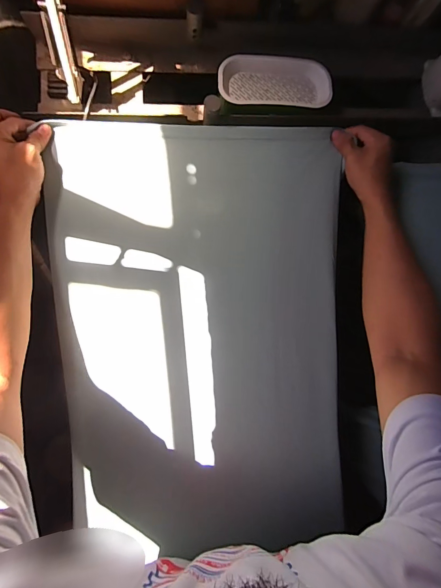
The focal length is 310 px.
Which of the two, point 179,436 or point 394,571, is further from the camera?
point 179,436

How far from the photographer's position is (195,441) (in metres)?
0.48

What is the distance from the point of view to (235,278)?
0.49 metres

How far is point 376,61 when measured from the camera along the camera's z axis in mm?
563

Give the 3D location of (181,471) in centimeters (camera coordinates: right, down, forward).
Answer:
(-6.0, 27.0, 47.8)

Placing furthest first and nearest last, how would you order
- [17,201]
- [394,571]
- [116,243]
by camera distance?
[116,243], [17,201], [394,571]

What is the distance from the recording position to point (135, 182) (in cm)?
47.5

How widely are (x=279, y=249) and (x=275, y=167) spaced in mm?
128

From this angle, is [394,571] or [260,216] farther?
[260,216]

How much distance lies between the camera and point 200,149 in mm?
474

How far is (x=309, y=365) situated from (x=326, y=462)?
0.15m

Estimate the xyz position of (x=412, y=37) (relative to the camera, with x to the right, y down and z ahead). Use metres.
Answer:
(0.323, -0.432, 0.528)

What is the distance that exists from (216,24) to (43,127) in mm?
322

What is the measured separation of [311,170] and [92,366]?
0.45 meters

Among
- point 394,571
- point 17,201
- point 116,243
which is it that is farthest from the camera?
point 116,243

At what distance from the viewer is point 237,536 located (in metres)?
0.47

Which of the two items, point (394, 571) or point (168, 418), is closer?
point (394, 571)

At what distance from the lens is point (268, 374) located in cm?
50.1

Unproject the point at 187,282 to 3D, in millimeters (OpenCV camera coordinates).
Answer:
(-50, -18, 480)

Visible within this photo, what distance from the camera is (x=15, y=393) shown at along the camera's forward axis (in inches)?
14.02

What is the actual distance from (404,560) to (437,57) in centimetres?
71.4

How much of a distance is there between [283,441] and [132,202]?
0.44 metres

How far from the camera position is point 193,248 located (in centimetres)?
48.0
